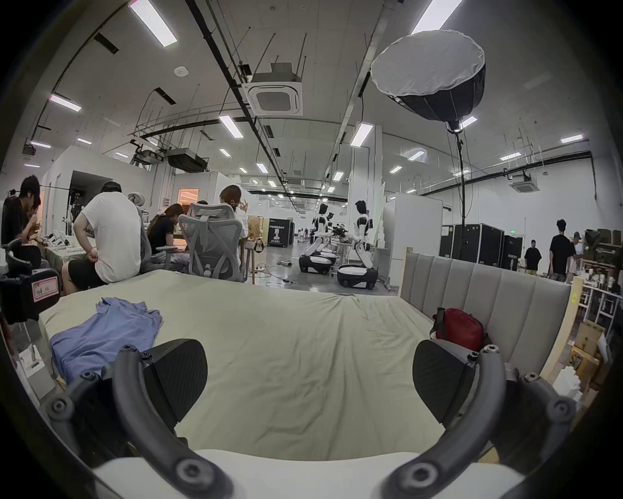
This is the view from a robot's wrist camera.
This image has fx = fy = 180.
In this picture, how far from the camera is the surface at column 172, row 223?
1.597 meters
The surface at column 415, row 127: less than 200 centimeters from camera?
no
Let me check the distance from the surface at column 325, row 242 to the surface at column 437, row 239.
2.370 meters
